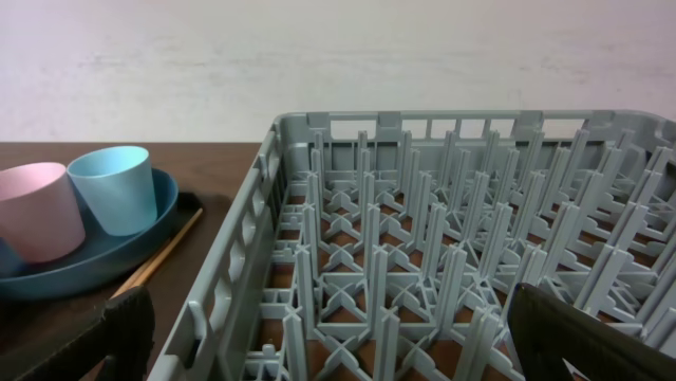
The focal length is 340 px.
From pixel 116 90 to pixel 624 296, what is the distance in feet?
2.432

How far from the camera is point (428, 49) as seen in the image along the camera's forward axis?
0.530 metres

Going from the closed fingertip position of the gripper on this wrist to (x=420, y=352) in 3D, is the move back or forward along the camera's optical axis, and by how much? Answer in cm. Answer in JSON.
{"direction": "forward", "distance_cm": 14.8}

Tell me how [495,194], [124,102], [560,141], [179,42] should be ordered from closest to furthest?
1. [495,194]
2. [560,141]
3. [179,42]
4. [124,102]

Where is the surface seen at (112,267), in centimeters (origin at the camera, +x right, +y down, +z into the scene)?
(-19.7, 6.9, 30.1)

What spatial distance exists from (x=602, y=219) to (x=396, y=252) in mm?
265

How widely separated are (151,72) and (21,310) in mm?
404

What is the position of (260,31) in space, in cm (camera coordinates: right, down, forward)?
(-11.5, -24.4, 52.9)

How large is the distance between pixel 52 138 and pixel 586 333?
0.825 meters

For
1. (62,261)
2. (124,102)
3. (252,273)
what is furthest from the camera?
(124,102)

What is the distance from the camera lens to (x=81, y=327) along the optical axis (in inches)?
2.68

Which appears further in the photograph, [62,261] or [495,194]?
[495,194]

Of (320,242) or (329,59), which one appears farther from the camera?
(329,59)

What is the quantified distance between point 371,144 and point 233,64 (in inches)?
10.75

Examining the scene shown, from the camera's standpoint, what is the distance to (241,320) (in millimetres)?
245

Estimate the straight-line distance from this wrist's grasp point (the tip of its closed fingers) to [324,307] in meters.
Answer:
0.219

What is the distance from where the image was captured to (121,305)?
77 mm

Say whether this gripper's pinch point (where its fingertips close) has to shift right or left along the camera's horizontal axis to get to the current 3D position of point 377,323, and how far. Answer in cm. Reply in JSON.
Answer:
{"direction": "right", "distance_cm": 3.4}

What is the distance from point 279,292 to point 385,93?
0.385 m

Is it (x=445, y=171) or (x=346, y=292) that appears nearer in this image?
(x=346, y=292)

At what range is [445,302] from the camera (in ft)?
0.851

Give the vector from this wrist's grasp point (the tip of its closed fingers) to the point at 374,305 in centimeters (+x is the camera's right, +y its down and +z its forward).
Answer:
(3.2, 5.8, 18.0)

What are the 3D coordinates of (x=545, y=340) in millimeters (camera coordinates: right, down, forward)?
(47, 34, 76)

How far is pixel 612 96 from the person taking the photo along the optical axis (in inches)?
21.67

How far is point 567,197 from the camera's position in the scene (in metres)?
0.425

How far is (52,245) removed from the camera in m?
0.338

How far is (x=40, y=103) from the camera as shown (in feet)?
1.985
